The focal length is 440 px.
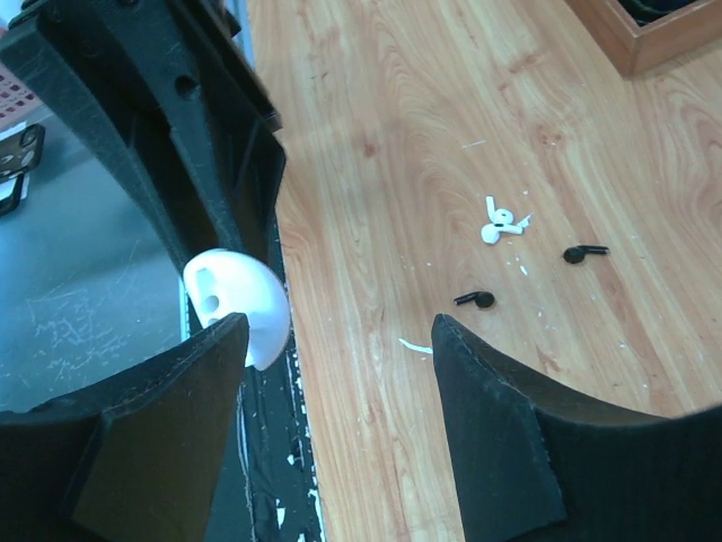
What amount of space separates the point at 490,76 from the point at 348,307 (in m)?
0.265

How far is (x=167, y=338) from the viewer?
46.4 cm

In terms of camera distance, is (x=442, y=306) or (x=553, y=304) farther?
(x=442, y=306)

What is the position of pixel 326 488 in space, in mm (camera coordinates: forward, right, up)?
(355, -25, -179)

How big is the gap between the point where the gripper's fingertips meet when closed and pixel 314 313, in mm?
267

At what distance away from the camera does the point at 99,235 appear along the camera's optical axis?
0.562m

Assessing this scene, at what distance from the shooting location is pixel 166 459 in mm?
88

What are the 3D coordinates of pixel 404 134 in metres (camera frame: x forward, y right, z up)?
(0.442, 0.047, 0.134)

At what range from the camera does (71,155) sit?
0.649 m

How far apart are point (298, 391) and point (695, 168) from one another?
1.208ft

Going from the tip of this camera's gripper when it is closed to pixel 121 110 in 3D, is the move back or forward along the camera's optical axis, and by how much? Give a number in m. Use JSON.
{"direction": "forward", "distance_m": 0.028}

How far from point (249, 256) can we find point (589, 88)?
361 millimetres

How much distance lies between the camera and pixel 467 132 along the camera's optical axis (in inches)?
16.39

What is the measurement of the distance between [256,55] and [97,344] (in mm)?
407

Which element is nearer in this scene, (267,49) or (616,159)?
(616,159)

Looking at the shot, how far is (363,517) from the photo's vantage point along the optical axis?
338 millimetres

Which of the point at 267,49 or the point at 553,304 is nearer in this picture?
the point at 553,304

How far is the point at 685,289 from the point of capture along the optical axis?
30.9 centimetres

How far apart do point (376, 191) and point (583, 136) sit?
18.9 centimetres

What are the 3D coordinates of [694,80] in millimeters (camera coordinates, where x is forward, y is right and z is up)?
(354, 275, 153)

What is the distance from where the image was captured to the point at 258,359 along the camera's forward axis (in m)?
0.161

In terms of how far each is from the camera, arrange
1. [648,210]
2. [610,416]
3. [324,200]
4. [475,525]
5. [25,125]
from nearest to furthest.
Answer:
[610,416]
[475,525]
[648,210]
[324,200]
[25,125]

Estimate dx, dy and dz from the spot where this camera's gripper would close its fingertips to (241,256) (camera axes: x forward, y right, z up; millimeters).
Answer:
(16, -37, 24)

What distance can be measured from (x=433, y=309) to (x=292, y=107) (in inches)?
11.78

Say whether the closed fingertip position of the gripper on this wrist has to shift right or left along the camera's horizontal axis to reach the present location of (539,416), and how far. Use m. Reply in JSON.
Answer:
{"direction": "right", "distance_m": 0.035}

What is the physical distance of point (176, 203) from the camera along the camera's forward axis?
186mm

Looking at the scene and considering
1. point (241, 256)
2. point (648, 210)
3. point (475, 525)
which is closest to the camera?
point (475, 525)
